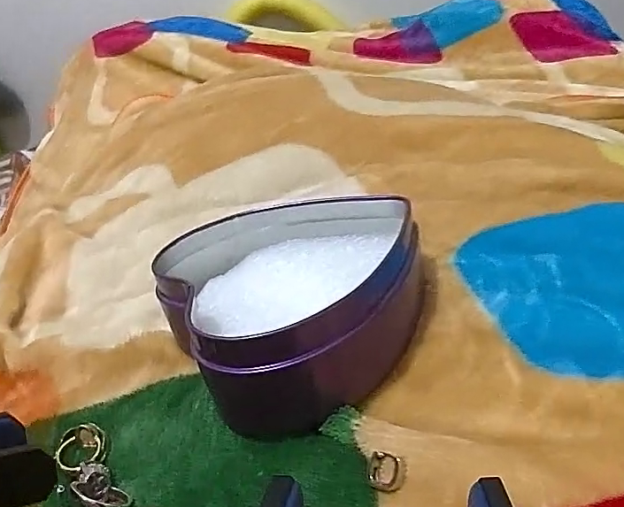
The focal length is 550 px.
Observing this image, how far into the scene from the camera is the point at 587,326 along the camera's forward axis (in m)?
0.16

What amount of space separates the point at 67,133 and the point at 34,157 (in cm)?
6.6

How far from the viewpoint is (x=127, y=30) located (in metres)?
0.70

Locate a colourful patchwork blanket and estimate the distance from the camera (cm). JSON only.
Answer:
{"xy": [573, 306], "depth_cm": 17.2}

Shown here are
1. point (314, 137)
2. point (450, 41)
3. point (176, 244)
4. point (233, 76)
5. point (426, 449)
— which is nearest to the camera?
point (426, 449)

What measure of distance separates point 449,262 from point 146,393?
12.9cm

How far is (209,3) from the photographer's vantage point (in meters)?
1.39

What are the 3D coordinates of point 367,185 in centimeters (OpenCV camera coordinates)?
(2.8, -3.5, 27.8)

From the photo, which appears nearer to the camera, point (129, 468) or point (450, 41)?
point (129, 468)

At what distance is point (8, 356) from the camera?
23.6 cm

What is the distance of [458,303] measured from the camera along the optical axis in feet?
0.63

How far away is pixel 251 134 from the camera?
13.40 inches

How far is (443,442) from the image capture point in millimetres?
137

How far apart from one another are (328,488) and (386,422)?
26 mm

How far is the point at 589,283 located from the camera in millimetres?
179

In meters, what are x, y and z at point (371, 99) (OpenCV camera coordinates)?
(0.036, -0.102, 0.348)

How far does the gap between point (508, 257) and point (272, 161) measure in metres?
0.16

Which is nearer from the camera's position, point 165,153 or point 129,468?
point 129,468
